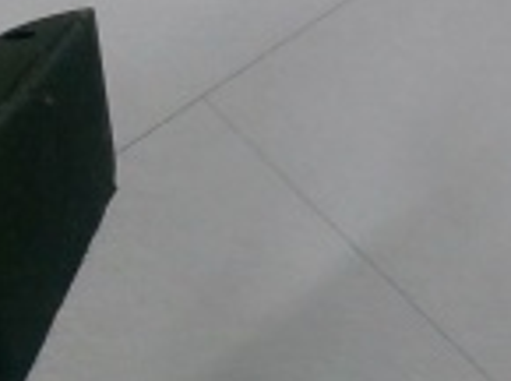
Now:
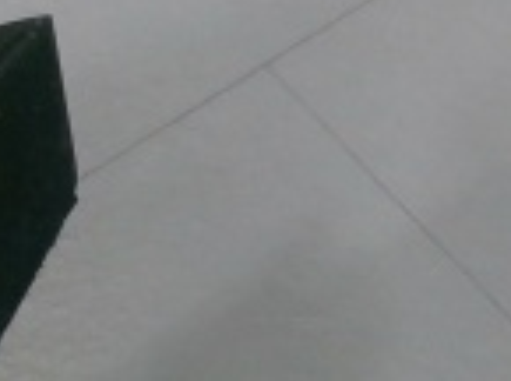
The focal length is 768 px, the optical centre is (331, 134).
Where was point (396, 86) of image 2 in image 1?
[324, 111]
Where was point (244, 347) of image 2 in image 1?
[183, 359]
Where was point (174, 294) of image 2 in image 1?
[118, 314]
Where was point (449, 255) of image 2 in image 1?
[373, 266]
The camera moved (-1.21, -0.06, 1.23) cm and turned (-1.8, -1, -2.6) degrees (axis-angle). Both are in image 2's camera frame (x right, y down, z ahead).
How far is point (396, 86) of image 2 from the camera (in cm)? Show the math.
In image 1: (324, 111)
Lens distortion: small
With the camera's turn undone = (324, 111) rotated by (1.8, 1, 2.6) degrees = (339, 87)
Parallax in x = 339 − 396 = -57 px
Pixels from centre = 339 − 331 = 8 px
Depth = (focal length × move right − pixels from centre × move ahead) ÷ parallax = (768 × (-1.21) − 8 × 1.23) ÷ (-57) = (-929.28 − 9.84) ÷ (-57) = -939.12 ÷ (-57) = 16.5 cm
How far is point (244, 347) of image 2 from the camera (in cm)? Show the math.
In image 1: (183, 359)
Lens distortion: small
With the camera's turn undone = (183, 359) rotated by (1.8, 1, 2.6) degrees = (189, 326)
Parallax in x = 189 − 244 = -55 px
Pixels from centre = 189 − 331 = -142 px
Depth = (focal length × move right − pixels from centre × move ahead) ÷ parallax = (768 × (-1.21) − (-142) × 1.23) ÷ (-55) = (-929.28 − (-174.66)) ÷ (-55) = -754.62 ÷ (-55) = 13.7 cm
